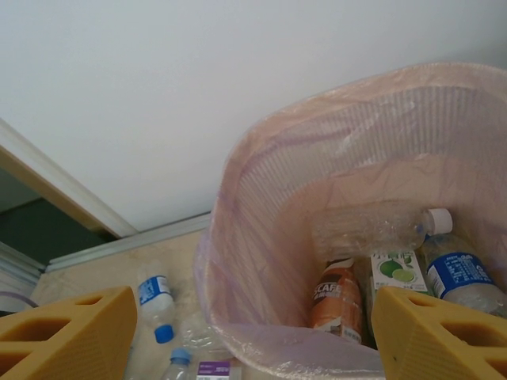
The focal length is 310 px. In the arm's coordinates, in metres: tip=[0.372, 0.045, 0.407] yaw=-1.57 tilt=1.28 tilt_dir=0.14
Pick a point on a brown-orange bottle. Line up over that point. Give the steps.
Brown-orange bottle: at (337, 305)
Where the gripper would land: (329, 377)
Offset right in the picture ≈ -0.018 m, ignoring height (the point only appears right of the landing spot because of the viewpoint)
Offset up in the picture ≈ 0.112 m
Picture right, in the arm's axes = (cos(yaw), sin(yaw)) = (cos(-1.57), sin(-1.57)) = (0.001, -1.000)
Picture up, in the arm's axes = (-sin(yaw), cos(yaw)) = (1.000, 0.001)
Move = offset right · picture right + offset up · picture up = -0.018 · (0.001, -1.000) + 0.112 · (1.000, 0.001) = (0.112, 0.018) m
Target = tip + move = (0.372, 0.045) + (0.112, 0.018) = (0.484, 0.063) m
Distance to move = √(0.112² + 0.018²) = 0.113 m
Already lined up (within 0.02 m)? 0.113 ≥ 0.02, so no
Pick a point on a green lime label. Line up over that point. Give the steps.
Green lime label: at (394, 273)
Where the gripper would land: (329, 377)
Offset right in the picture ≈ 0.050 m
Offset up in the picture ≈ 0.144 m
Picture right, in the arm's axes = (cos(yaw), sin(yaw)) = (cos(-1.57), sin(-1.57)) = (0.001, -1.000)
Picture up, in the arm's axes = (-sin(yaw), cos(yaw)) = (1.000, 0.001)
Move = offset right · picture right + offset up · picture up = 0.050 · (0.001, -1.000) + 0.144 · (1.000, 0.001) = (0.144, -0.050) m
Target = tip + move = (0.372, 0.045) + (0.144, -0.050) = (0.516, -0.005) m
Distance to move = √(0.144² + (-0.050)²) = 0.152 m
Already lined up (within 0.02 m)? 0.152 ≥ 0.02, so no
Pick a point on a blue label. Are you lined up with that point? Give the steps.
Blue label: at (459, 281)
Where the gripper would land: (329, 377)
Offset right in the picture ≈ 0.106 m
Offset up in the picture ≈ 0.113 m
Picture right, in the arm's axes = (cos(yaw), sin(yaw)) = (cos(-1.57), sin(-1.57)) = (0.001, -1.000)
Picture up, in the arm's axes = (-sin(yaw), cos(yaw)) = (1.000, 0.001)
Move = offset right · picture right + offset up · picture up = 0.106 · (0.001, -1.000) + 0.113 · (1.000, 0.001) = (0.113, -0.106) m
Target = tip + move = (0.372, 0.045) + (0.113, -0.106) = (0.485, -0.061) m
Distance to move = √(0.113² + (-0.106)²) = 0.155 m
Lined up (within 0.02 m)? 0.155 ≥ 0.02, so no
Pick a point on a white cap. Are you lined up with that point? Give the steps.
White cap: at (440, 221)
Where the gripper would land: (329, 377)
Offset right in the picture ≈ 0.118 m
Offset up in the picture ≈ 0.192 m
Picture right, in the arm's axes = (cos(yaw), sin(yaw)) = (cos(-1.57), sin(-1.57)) = (0.001, -1.000)
Picture up, in the arm's axes = (-sin(yaw), cos(yaw)) = (1.000, 0.001)
Move = offset right · picture right + offset up · picture up = 0.118 · (0.001, -1.000) + 0.192 · (1.000, 0.001) = (0.192, -0.118) m
Target = tip + move = (0.372, 0.045) + (0.192, -0.118) = (0.564, -0.073) m
Distance to move = √(0.192² + (-0.118)²) = 0.225 m
Lined up (within 0.02 m)? 0.225 ≥ 0.02, so no
